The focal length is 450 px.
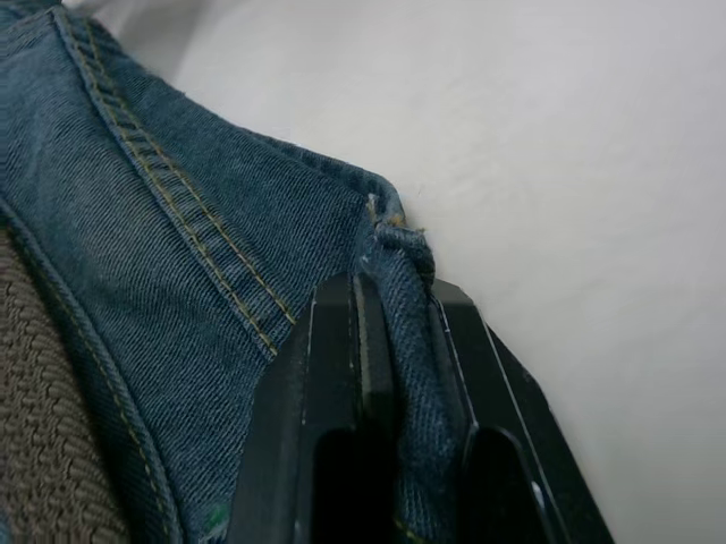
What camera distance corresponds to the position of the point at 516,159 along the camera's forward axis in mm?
132

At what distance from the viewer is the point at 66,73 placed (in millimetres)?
148

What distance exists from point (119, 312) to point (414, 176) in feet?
0.299

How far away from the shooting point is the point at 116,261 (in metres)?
0.113

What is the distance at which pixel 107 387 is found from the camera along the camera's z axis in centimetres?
10.1

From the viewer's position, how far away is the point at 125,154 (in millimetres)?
132

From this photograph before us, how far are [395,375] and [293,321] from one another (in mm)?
40

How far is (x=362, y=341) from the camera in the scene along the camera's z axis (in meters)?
0.066

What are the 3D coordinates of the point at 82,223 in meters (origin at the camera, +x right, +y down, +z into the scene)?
(-0.077, -0.013, 0.121)

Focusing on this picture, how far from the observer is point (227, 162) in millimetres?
127

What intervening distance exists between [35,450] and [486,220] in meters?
0.115

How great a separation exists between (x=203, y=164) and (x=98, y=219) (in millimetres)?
32

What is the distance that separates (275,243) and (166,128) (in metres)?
0.062

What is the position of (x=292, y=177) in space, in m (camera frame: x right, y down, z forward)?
(-0.019, -0.025, 0.118)

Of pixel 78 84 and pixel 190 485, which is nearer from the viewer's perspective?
pixel 190 485

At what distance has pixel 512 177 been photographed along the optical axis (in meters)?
0.129

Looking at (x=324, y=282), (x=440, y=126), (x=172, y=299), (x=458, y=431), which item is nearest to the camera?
(x=458, y=431)

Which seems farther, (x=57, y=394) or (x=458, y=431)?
(x=57, y=394)

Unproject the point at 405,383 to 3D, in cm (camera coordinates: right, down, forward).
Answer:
(0.6, 1.6, 6.4)

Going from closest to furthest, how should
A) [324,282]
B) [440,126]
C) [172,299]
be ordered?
[324,282]
[172,299]
[440,126]

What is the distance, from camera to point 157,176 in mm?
124
